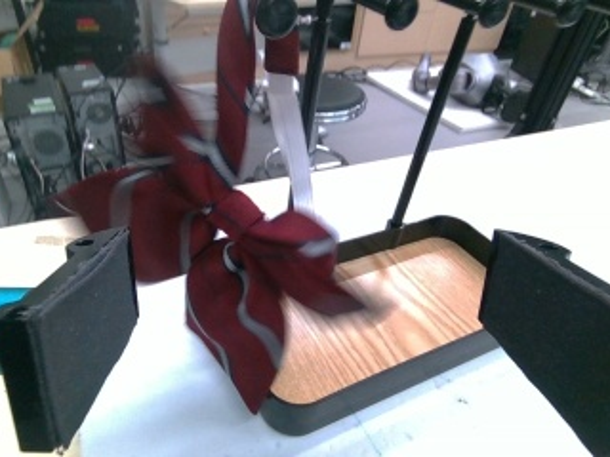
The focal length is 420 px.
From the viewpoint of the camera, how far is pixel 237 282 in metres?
0.174

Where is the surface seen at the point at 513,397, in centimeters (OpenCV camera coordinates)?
(11.8, 9.6, 24.5)

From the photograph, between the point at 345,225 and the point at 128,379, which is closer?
the point at 128,379

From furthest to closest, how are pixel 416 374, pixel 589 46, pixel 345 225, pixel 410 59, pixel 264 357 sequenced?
1. pixel 410 59
2. pixel 589 46
3. pixel 345 225
4. pixel 416 374
5. pixel 264 357

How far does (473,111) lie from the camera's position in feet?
7.816

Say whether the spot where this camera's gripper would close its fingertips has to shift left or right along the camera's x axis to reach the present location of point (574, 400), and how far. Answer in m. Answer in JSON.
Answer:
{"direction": "right", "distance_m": 0.046}

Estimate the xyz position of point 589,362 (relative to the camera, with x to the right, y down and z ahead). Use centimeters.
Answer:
(4.6, 2.2, 7.1)

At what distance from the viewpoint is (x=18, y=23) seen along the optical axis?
2170 mm

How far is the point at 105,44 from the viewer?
2244 mm

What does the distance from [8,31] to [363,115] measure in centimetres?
186.0

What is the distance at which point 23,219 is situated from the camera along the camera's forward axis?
1287mm

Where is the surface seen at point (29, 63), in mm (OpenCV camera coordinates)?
(-1399, -840, 1970)

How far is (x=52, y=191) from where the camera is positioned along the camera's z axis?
1.280 meters

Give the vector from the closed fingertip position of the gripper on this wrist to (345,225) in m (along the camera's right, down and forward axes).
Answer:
(0.035, -0.010, 0.248)

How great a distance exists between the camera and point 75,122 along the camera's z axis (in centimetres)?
137.8

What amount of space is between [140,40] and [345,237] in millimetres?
2424

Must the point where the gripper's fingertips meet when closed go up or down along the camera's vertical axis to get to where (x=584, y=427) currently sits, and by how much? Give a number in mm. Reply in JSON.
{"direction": "down", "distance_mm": 25}

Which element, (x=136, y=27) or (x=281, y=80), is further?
(x=136, y=27)

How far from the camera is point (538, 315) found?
83 millimetres

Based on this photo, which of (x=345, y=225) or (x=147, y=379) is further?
(x=345, y=225)

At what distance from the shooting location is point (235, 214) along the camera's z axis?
0.164 m

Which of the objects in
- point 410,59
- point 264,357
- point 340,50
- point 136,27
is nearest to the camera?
point 264,357

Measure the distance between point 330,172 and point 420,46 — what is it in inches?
115.93

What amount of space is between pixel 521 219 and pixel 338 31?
2709 millimetres

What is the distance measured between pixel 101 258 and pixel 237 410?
16.6 centimetres

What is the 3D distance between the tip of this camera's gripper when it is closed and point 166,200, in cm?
7.6

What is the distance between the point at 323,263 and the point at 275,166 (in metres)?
1.491
